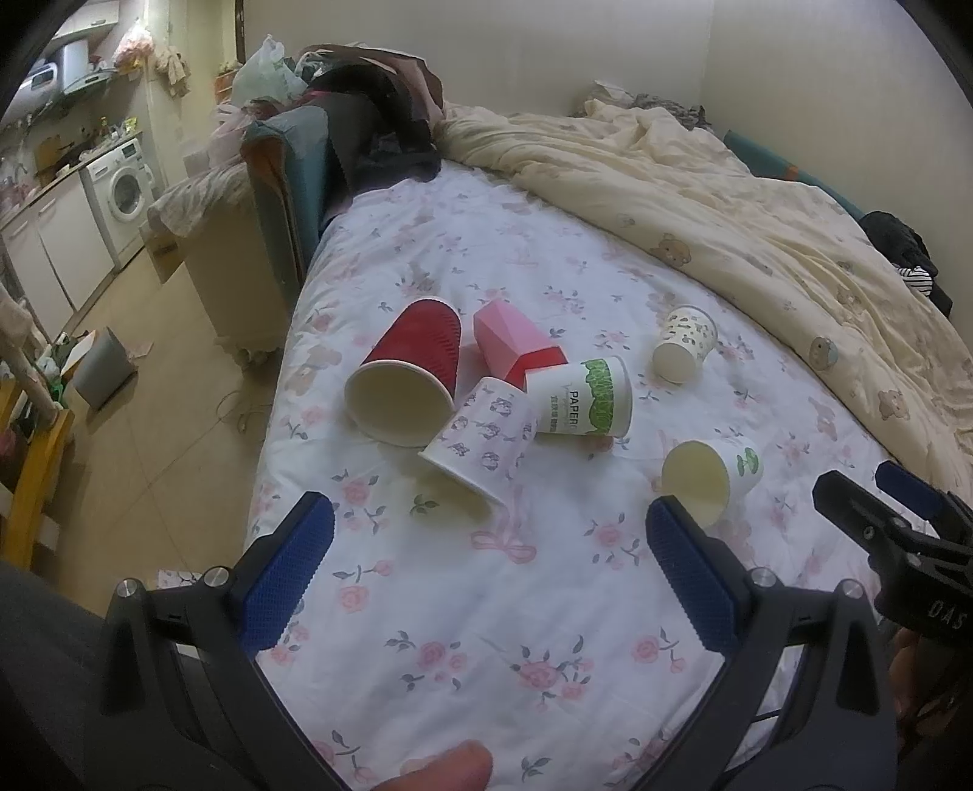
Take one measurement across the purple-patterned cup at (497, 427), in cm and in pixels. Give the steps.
True size ≈ 7.3 cm
Opposite edges: (462, 484), (521, 390)
Size in the image = √((521 - 462)² + (484 - 390)²) = 111 px
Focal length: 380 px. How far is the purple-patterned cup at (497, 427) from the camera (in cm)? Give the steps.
Distance = focal length × true size / size in the image = 380 × 7.3 / 111 = 25.0 cm
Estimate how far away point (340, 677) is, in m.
0.161
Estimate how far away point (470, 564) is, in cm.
23.7
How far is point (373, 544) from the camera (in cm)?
23.6
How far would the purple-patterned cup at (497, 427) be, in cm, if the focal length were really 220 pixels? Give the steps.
Distance = focal length × true size / size in the image = 220 × 7.3 / 111 = 14.5 cm
